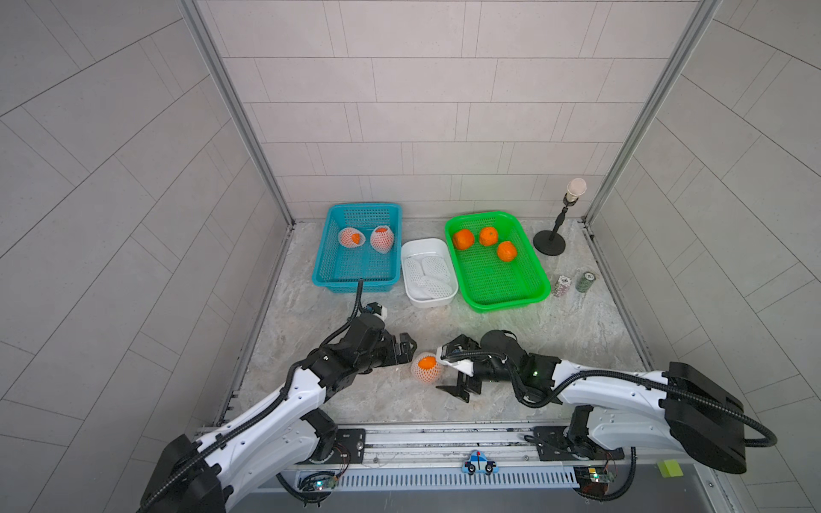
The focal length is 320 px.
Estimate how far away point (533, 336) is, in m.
0.93
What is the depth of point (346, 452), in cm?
71.9
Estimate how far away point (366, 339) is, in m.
0.60
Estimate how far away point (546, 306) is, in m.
0.99
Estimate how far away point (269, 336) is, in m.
0.91
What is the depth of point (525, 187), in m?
1.16
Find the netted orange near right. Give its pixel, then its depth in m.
(463, 239), 1.081 m
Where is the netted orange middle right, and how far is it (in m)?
(488, 236), 1.096 m
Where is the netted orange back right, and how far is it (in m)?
(382, 237), 1.065 m
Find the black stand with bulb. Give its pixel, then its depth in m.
(551, 243), 1.134 m
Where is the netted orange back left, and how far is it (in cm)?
(351, 234), 107.6 cm
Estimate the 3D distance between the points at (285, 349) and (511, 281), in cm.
71.4
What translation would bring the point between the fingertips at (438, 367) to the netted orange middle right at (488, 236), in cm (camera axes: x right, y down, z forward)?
18.6, -32.8, 33.0
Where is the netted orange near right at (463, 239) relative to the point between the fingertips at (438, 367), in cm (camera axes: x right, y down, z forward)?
9.8, -31.7, 31.5
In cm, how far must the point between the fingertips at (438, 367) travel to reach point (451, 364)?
11.1
